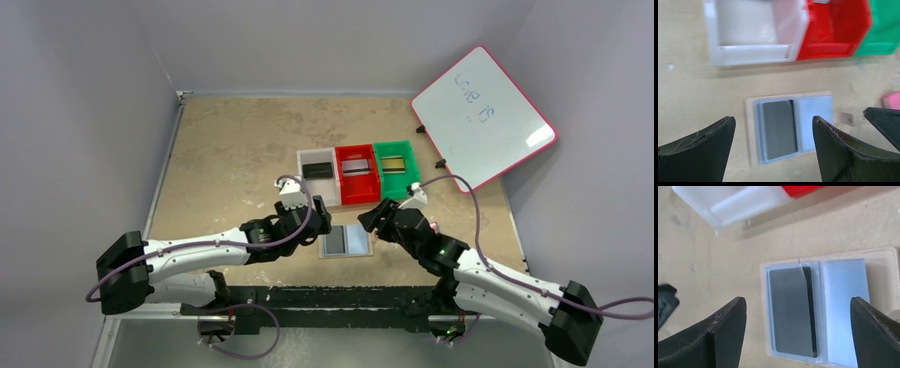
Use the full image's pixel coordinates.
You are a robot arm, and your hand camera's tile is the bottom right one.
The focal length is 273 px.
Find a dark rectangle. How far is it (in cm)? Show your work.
Pixel: (792, 311)
Opposite edges: (788, 268), (795, 354)
Span in the image = √((795 - 788)² + (354 - 268)²) = 86 px
Actual span ≈ 8.7 cm
Distance = focal length · actual span / span in the image = 273 · 8.7 / 86 = 27.6 cm
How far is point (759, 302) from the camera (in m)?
0.318
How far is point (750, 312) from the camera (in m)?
0.329
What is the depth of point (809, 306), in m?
0.259
